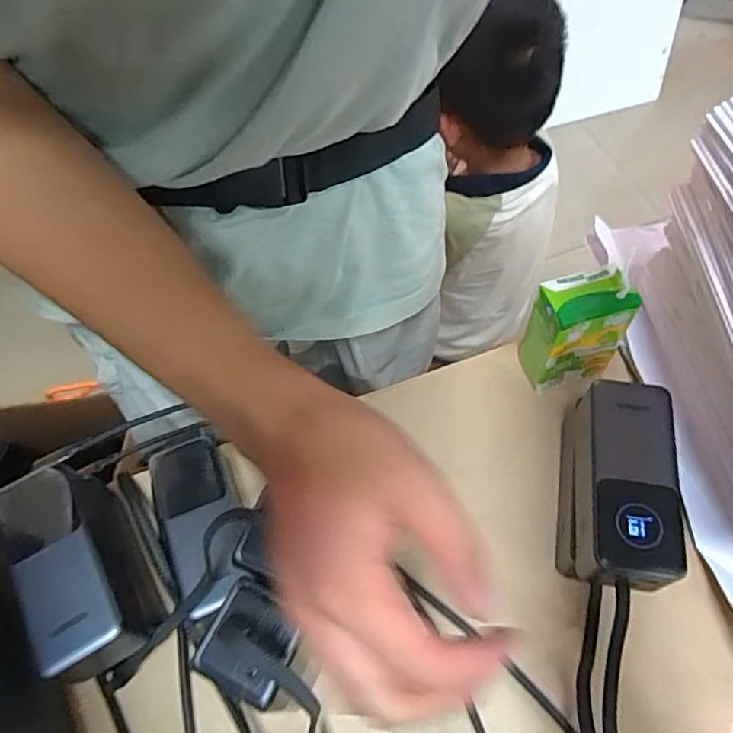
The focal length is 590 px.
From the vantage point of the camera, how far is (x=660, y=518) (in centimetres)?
36.1

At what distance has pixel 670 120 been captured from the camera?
2.124 metres

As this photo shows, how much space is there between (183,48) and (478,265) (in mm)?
703

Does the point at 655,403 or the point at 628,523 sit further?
the point at 655,403

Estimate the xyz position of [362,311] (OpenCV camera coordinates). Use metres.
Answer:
(-0.003, -0.045, 0.480)

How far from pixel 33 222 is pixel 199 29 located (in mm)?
113

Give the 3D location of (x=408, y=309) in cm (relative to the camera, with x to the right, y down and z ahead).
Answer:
(3.6, -4.9, 50.8)

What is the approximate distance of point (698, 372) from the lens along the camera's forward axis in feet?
1.544

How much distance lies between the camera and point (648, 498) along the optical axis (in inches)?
14.49

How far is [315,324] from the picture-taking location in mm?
466

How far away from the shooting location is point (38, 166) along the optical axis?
269mm

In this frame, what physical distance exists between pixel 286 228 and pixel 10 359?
4.685ft

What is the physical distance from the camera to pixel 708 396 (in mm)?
460

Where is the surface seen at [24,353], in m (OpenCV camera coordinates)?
(-0.898, -0.033, 1.550)

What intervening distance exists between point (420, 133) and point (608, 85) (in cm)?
161.2

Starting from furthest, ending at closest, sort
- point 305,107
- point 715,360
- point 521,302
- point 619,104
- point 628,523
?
point 619,104 → point 521,302 → point 715,360 → point 628,523 → point 305,107

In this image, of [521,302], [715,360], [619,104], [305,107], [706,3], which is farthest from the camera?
[706,3]

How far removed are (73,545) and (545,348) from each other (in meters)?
0.368

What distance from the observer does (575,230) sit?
5.697 ft

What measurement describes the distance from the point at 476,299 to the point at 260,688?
773mm

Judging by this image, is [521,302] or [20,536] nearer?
[20,536]

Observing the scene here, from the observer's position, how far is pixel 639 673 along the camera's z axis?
1.339 ft

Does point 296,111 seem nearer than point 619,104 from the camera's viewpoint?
Yes
